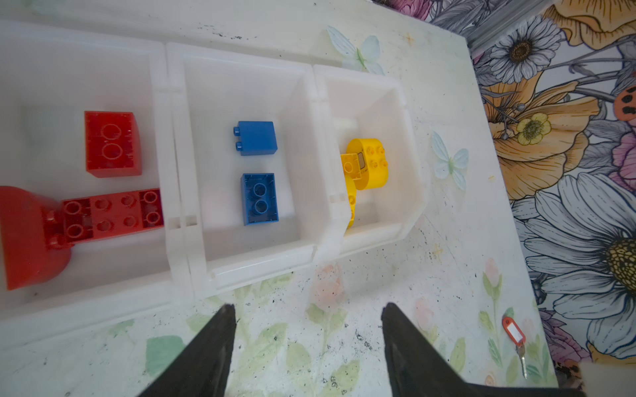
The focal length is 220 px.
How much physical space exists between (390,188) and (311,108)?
14.5 cm

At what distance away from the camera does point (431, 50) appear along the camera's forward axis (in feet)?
1.49

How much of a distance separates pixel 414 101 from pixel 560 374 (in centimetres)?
62.3

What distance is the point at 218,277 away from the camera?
0.589 feet

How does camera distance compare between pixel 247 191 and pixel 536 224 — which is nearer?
pixel 247 191

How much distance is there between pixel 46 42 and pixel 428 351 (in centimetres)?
24.5

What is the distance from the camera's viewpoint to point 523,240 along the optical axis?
1.695ft

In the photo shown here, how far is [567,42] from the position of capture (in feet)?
1.44

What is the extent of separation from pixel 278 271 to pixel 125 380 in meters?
0.14

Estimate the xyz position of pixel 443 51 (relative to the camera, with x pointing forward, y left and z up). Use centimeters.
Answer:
(47.2, -28.3, 27.7)

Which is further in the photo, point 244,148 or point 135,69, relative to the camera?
point 244,148

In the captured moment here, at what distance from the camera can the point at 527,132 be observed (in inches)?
19.69

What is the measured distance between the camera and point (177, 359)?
6.6 centimetres

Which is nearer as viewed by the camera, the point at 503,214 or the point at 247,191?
the point at 247,191

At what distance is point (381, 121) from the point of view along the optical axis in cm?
28.7

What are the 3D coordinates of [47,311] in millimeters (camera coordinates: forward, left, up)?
(137, 162, -70)

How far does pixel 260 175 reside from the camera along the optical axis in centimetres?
22.7

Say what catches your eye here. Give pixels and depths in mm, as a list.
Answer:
- white tray (262, 271): 199 mm
- desk (447, 275): 350 mm
